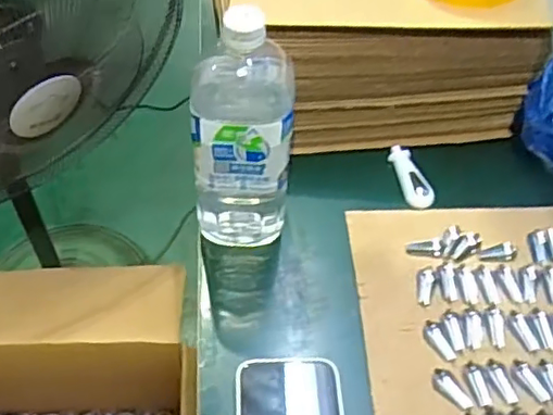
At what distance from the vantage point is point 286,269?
1.960 ft

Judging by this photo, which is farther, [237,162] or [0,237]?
[0,237]

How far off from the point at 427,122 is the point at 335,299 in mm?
206

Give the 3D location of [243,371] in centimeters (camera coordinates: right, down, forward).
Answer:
(-2.6, 12.9, 51.7)

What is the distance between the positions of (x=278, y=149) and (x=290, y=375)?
174mm

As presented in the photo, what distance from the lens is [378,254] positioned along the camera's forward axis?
23.34 inches

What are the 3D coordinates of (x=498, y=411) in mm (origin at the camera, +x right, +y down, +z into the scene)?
(168, 155, 513)

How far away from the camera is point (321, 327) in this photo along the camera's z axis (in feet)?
1.845

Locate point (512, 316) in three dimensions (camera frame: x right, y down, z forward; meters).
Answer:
(0.196, 0.091, 0.562)

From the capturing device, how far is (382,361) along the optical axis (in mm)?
535

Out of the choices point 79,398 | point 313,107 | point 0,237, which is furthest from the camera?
point 0,237

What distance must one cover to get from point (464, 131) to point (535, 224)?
0.118 meters

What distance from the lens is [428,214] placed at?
0.620 metres

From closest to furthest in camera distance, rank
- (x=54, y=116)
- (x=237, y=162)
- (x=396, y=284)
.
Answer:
(x=237, y=162) → (x=396, y=284) → (x=54, y=116)

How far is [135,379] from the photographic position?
0.917m

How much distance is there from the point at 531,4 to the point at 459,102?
0.105 metres

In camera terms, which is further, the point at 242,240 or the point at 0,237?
the point at 0,237

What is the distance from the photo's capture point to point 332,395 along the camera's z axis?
0.492 metres

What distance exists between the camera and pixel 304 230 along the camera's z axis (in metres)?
0.622

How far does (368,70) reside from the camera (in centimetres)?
61.6

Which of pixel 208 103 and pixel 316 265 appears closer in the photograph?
pixel 208 103

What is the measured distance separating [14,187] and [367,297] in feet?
2.287

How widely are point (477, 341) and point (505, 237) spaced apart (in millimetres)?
111
